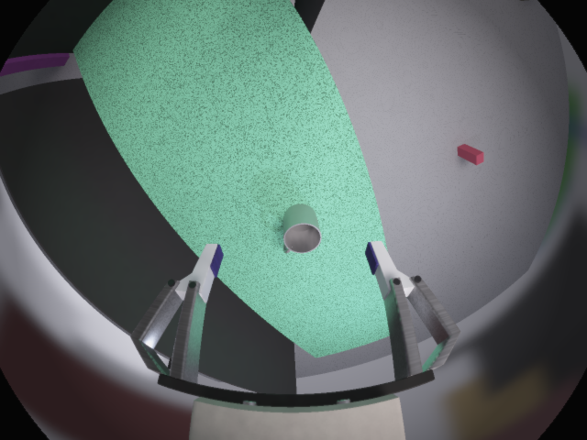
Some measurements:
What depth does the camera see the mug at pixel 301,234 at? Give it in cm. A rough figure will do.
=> 57 cm
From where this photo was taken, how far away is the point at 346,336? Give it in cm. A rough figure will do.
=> 100 cm
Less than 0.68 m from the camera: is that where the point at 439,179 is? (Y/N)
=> N
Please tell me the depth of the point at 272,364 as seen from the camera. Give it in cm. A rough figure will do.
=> 97 cm
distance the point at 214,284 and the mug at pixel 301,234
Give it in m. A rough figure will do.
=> 0.56 m
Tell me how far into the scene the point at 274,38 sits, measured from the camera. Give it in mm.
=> 312 mm
